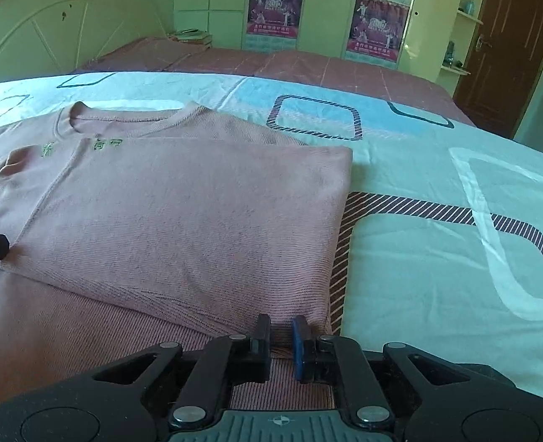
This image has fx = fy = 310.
**Question:** bed sheet visible? Reply YES or NO.
**Answer:** YES

**Question:** Tell me the distance between the camera and the sweater @ (177, 210). If something is missing from the image, reply unknown.
**Answer:** 21.2 cm

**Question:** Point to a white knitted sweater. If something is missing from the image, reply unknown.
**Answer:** unknown

**Question:** How far from point (531, 227) is point (464, 336)?
**Answer:** 18.5 cm

